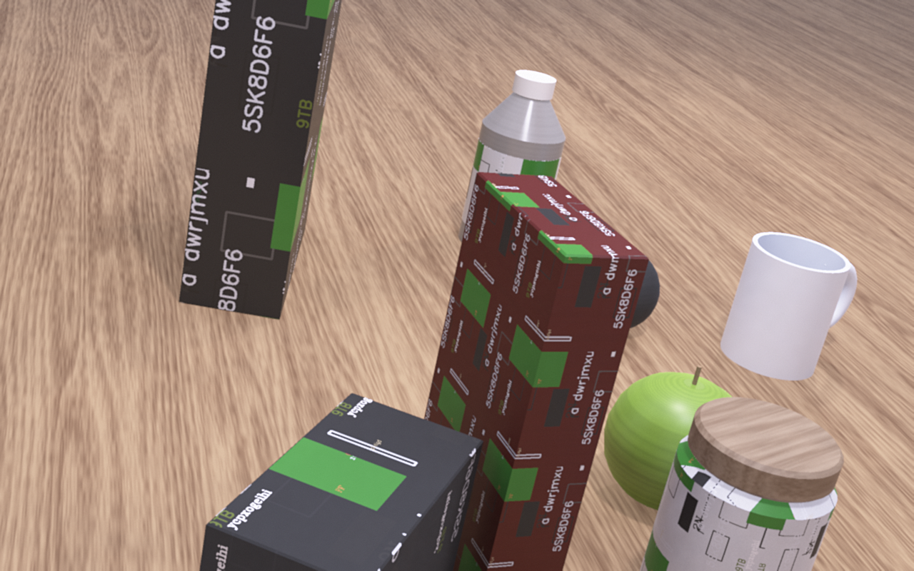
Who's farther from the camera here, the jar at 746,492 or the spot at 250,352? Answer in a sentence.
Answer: As for the jar at 746,492 and the spot at 250,352, the farther away is the spot at 250,352.
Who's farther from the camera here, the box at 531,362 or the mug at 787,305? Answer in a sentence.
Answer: As for the box at 531,362 and the mug at 787,305, the farther away is the mug.
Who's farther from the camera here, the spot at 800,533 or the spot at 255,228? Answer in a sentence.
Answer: As for the spot at 800,533 and the spot at 255,228, the farther away is the spot at 255,228.
